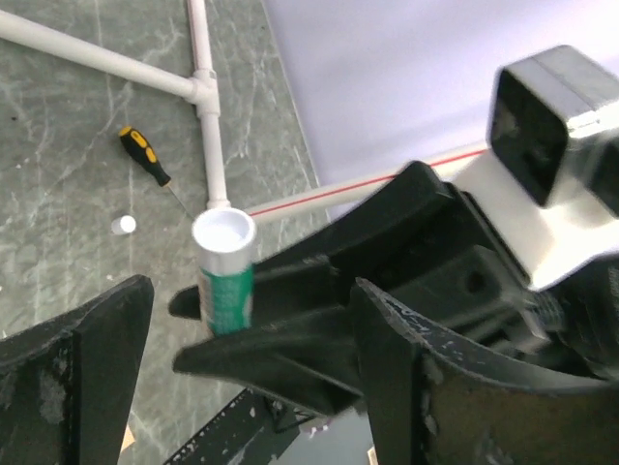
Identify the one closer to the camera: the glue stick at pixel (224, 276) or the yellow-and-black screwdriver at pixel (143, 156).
The glue stick
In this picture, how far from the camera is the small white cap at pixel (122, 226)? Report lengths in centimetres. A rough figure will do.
Roughly 47 cm
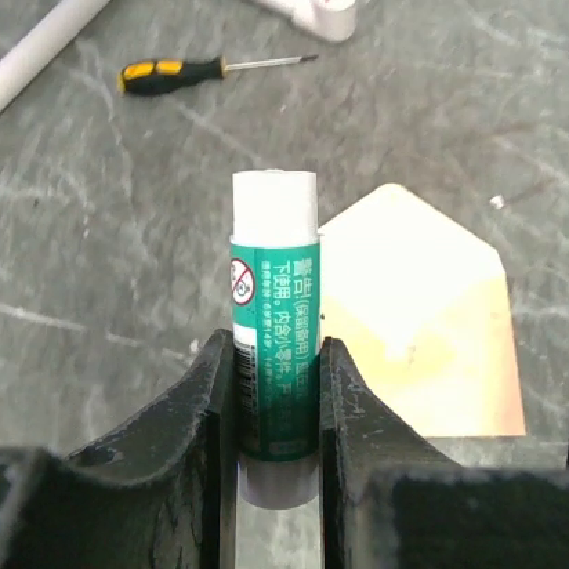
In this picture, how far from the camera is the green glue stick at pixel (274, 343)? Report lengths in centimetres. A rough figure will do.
Roughly 12 cm
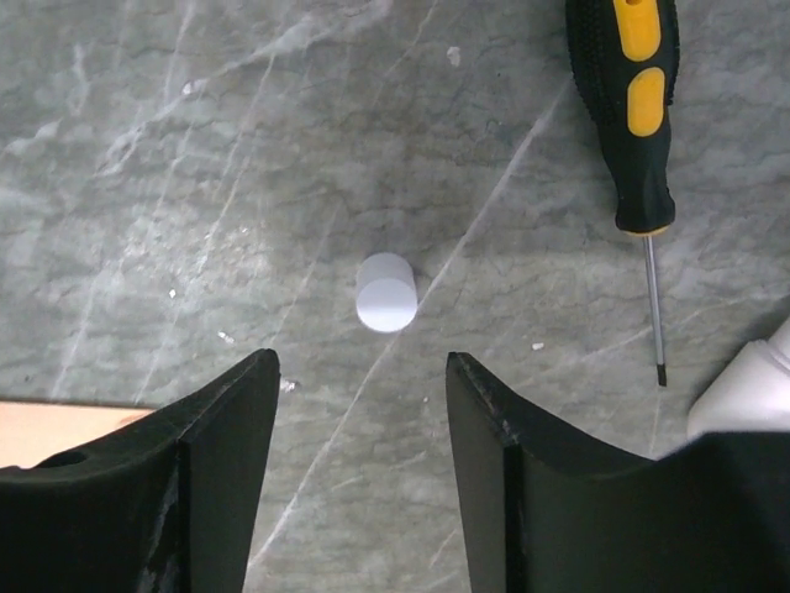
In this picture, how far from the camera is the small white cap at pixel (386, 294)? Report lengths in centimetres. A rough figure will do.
Roughly 17 cm
